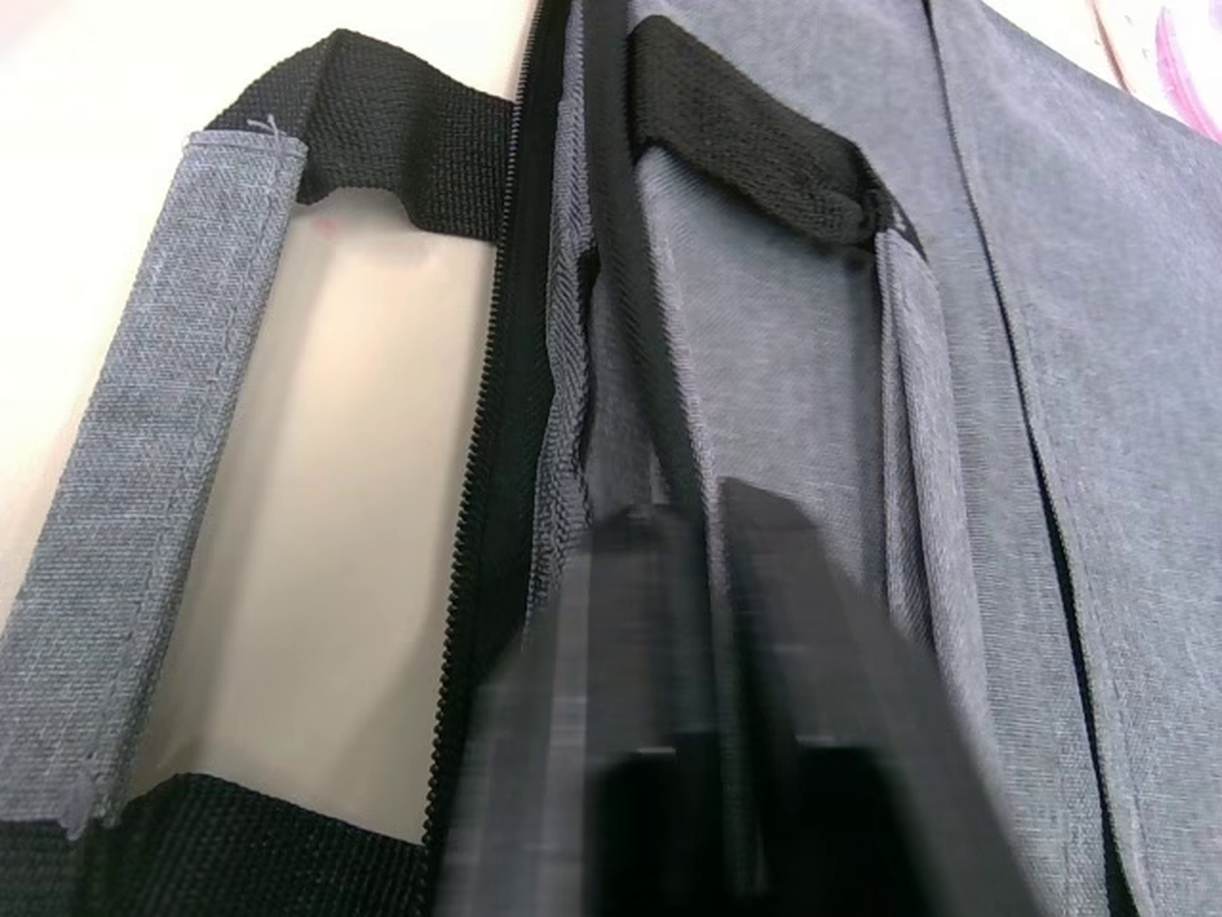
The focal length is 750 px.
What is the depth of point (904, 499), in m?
0.12
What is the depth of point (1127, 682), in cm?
12.6
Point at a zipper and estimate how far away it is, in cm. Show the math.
Pixel: (520, 268)
Edge pixels: (468, 455), (535, 463)
Span in the image = √((535 − 468)² + (463 − 455)²) = 67 px
Physical span ≈ 1.0 cm
Distance = focal length × physical span / span in the image = 750 × 1.0 / 67 = 11.2 cm
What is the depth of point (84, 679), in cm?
7.8
